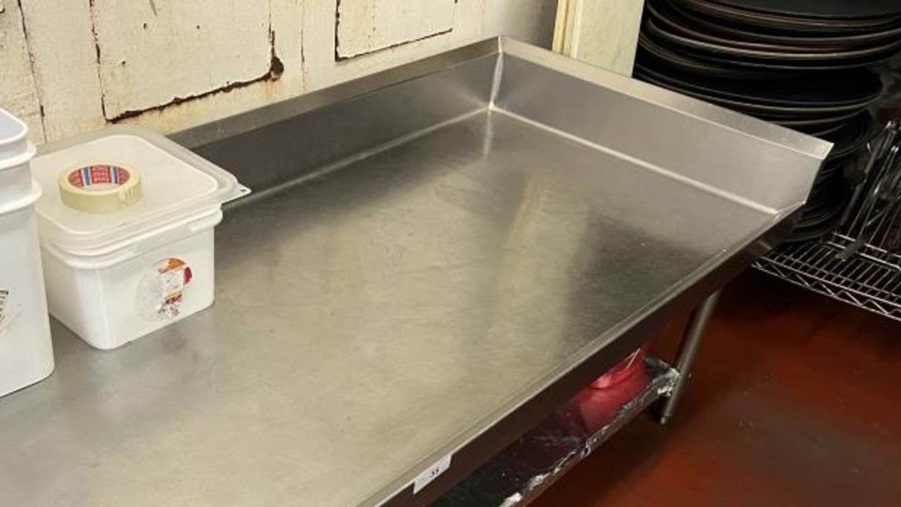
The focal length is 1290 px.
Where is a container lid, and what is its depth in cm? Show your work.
Pixel: (140, 213)
Edges: (37, 203), (233, 177)
Apparent size = √((233 − 37)² + (203 − 177)²) = 198 px
Actual size ≈ 25.3 cm
Distance from the camera = focal length × actual size ÷ apparent size = 1290 × 25.3 ÷ 198 = 164.8 cm
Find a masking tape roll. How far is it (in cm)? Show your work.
Pixel: (100, 187)
Edges: (57, 187), (141, 186)
Apparent size = √((141 − 57)² + (187 − 186)²) = 84 px
Actual size ≈ 10.4 cm
Distance from the camera = focal length × actual size ÷ apparent size = 1290 × 10.4 ÷ 84 = 159.7 cm
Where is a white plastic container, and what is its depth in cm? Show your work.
Pixel: (131, 238)
Edges: (86, 341), (172, 143)
Apparent size = √((172 − 86)² + (341 − 143)²) = 216 px
Actual size ≈ 27.6 cm
Distance from the camera = focal length × actual size ÷ apparent size = 1290 × 27.6 ÷ 216 = 164.8 cm
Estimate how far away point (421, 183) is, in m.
2.14
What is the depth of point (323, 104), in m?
2.05
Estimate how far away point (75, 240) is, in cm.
154.3
